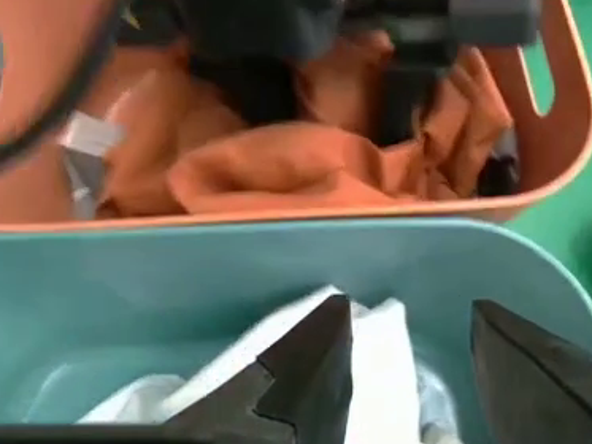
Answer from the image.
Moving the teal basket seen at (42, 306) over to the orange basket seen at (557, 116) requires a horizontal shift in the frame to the right.
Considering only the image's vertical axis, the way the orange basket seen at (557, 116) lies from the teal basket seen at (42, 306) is up.
